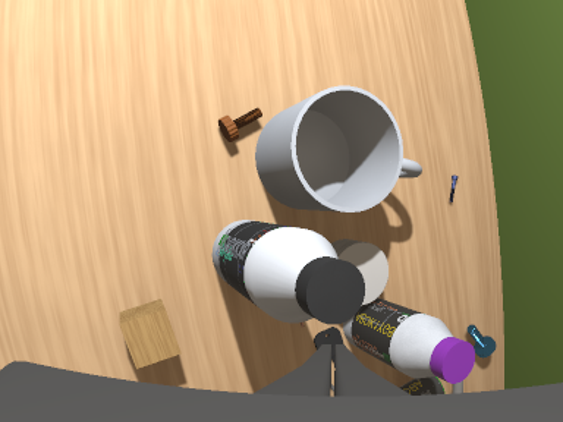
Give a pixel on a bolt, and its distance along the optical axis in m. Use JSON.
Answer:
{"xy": [241, 122], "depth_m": 0.320}

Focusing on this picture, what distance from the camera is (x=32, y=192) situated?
28.2 centimetres

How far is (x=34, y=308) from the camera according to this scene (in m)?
0.283

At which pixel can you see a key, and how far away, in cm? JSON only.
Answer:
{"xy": [330, 339], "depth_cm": 36.1}

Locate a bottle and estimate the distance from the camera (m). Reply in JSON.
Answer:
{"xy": [288, 271], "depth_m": 0.212}

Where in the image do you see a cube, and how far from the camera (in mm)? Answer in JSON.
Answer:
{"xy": [148, 333], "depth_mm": 281}

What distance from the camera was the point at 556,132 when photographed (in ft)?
2.173

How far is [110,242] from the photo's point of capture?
302 mm

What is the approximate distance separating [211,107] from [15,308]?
209mm

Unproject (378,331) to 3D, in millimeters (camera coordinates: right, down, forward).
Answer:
(72, 91, 317)

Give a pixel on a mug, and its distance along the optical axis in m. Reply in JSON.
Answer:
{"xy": [333, 153], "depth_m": 0.357}

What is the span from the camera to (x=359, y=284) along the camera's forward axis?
20.0 centimetres

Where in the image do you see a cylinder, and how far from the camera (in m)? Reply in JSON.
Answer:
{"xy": [367, 263], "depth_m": 0.340}

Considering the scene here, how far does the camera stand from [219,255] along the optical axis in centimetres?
30.5

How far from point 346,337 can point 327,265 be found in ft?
0.643

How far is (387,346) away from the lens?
303 millimetres

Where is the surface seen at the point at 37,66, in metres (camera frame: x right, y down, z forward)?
(-0.179, -0.102, 0.278)

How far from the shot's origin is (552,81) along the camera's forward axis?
648 mm
